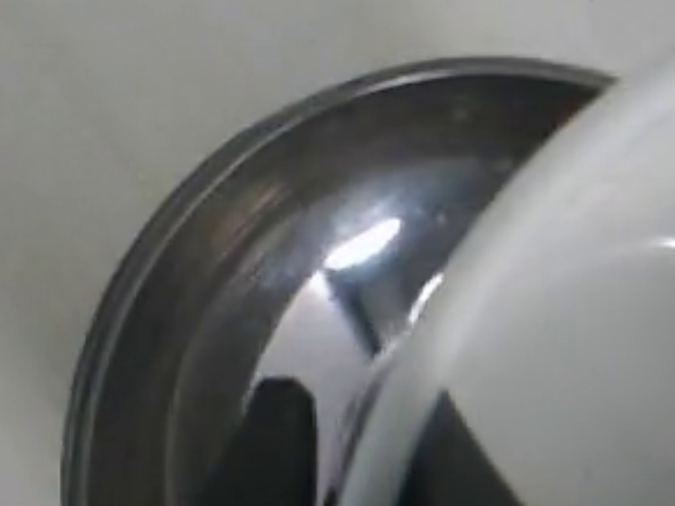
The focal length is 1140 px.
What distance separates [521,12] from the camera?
27.4cm

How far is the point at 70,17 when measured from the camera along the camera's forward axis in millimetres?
249

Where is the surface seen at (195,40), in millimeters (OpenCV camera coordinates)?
(-32, -48, 255)

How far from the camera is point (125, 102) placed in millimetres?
250

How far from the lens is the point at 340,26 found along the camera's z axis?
0.864 ft

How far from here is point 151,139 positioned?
25.1 centimetres

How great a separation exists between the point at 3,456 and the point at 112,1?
0.10 m

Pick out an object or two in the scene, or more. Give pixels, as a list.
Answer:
- steel bowls (230, 299)

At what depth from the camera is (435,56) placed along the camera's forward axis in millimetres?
269

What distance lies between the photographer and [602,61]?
278 mm

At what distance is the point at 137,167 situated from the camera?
250 millimetres

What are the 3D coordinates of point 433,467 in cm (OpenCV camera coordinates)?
(0.8, 1.8, 9.6)

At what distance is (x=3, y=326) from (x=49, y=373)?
0.01 metres
